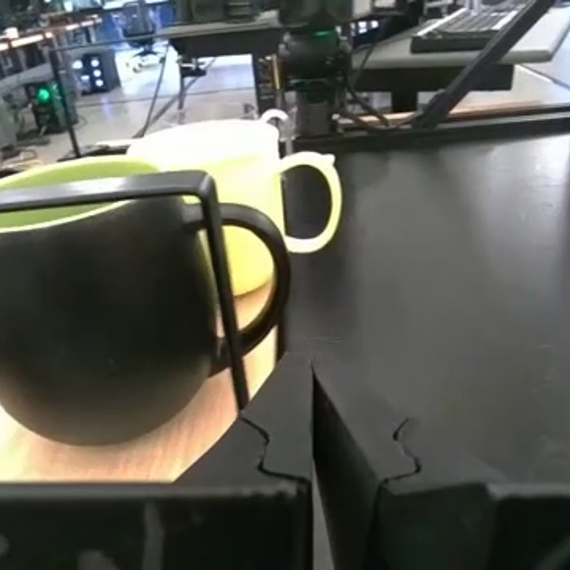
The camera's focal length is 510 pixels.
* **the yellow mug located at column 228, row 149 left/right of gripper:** left
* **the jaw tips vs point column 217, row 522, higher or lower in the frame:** higher
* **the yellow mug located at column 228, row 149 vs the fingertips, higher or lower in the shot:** higher
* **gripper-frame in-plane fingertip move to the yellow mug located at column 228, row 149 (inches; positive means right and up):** -1.1, 1.3
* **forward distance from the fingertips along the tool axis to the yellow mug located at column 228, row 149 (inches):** 7.4
